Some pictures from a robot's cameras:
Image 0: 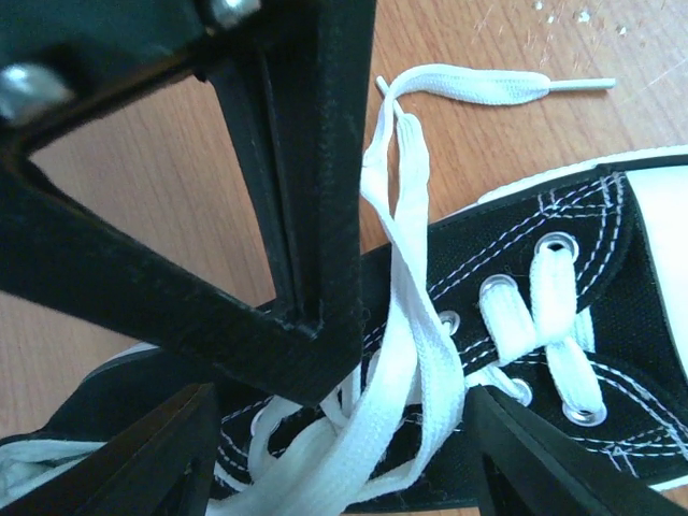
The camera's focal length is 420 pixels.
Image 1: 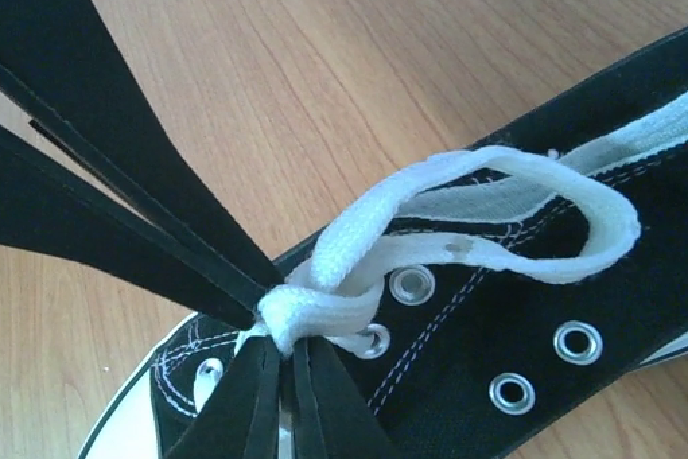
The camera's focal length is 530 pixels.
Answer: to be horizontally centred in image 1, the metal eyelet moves left.
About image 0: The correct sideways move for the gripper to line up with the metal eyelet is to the right.
